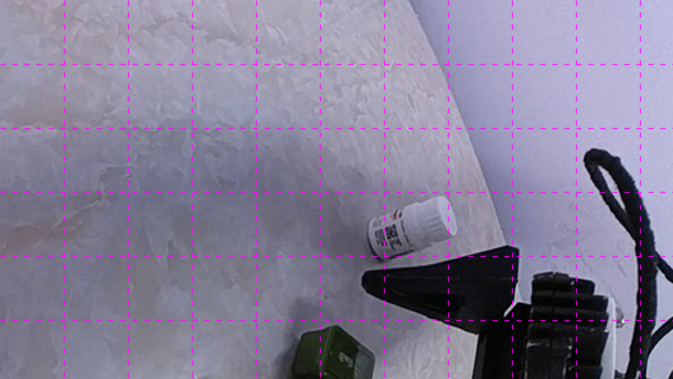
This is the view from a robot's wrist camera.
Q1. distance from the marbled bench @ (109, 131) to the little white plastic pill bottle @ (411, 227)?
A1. approx. 8.0 inches

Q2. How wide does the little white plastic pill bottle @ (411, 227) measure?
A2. approx. 1.2 inches

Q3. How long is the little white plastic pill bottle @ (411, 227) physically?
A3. approx. 2.5 inches

